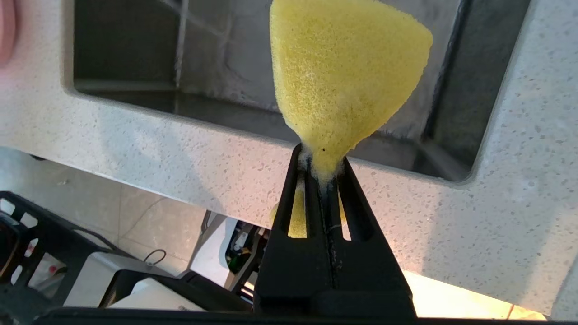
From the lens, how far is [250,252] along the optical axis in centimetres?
110.9

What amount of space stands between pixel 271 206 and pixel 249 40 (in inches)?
13.07

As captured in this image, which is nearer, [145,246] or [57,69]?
[57,69]

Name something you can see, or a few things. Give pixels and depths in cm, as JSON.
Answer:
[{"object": "sponge", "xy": [343, 72], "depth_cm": 9.4}]

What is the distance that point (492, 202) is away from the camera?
0.275 m

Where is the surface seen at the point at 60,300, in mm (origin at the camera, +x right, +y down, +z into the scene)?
(-351, 210, 447)

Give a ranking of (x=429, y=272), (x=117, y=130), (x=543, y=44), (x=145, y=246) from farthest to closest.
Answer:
(x=145, y=246), (x=117, y=130), (x=429, y=272), (x=543, y=44)

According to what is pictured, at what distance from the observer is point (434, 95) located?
0.452 meters

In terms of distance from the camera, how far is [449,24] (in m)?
0.431

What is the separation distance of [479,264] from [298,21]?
0.308 metres

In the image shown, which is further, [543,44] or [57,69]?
[57,69]

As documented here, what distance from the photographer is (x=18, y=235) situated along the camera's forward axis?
0.448 metres

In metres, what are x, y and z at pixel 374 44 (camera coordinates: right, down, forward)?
(0.028, -0.039, 0.094)

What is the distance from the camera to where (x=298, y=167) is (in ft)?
0.355

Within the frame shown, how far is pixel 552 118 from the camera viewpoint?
249mm

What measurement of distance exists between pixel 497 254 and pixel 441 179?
0.299ft

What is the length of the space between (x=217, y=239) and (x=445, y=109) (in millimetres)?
956

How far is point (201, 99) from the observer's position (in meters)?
0.546
